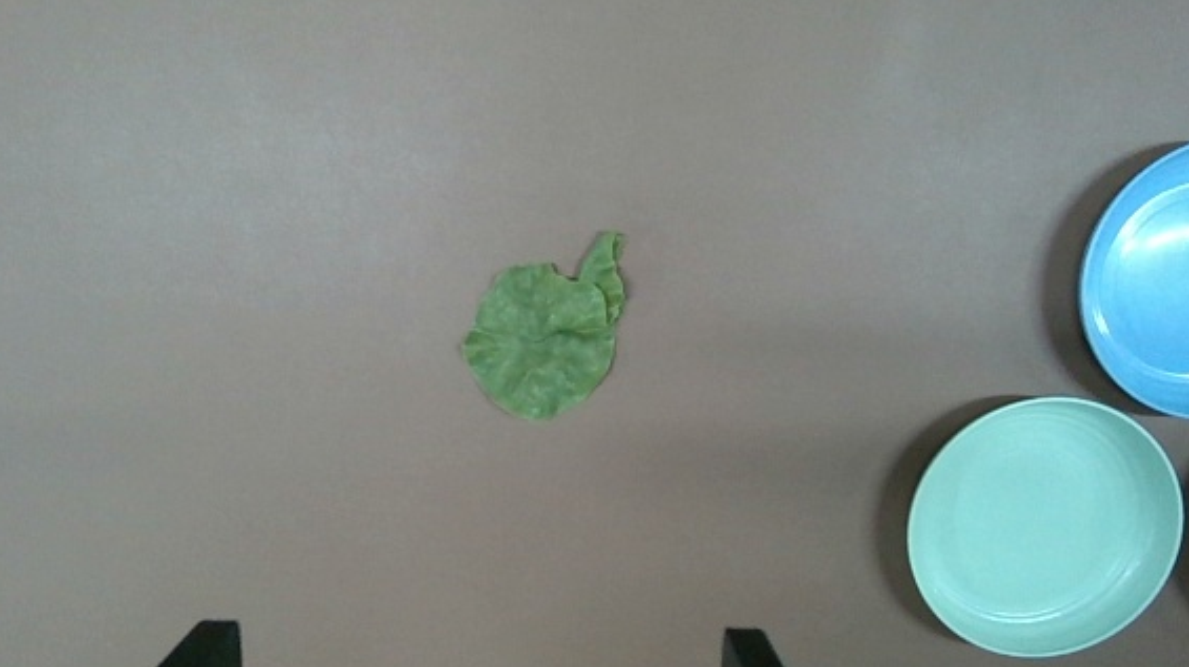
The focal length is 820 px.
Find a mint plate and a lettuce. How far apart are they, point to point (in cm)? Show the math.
Mint plate: pixel (1049, 527), depth ≈ 60.8 cm
Lettuce: pixel (543, 335), depth ≈ 60.1 cm
Offset across the image ≈ 40.6 cm
Depth offset = 60.8 − 60.1 = 0.7 cm
Distance = √(offset across the image² + depth offset²) = √(40.6² + 0.7²) = 40.6 cm
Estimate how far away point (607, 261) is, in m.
0.588
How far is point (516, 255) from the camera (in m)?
0.595
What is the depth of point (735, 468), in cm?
61.5
